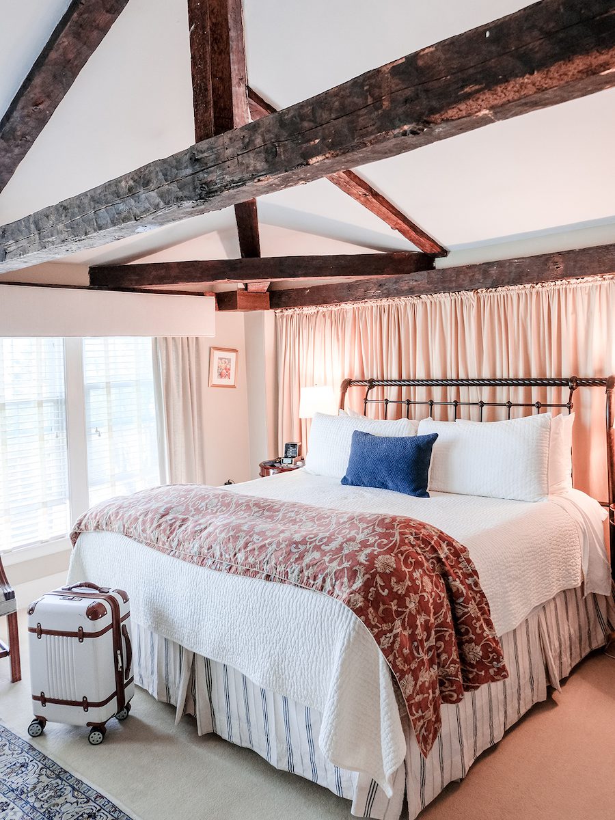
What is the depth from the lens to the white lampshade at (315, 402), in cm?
475.0
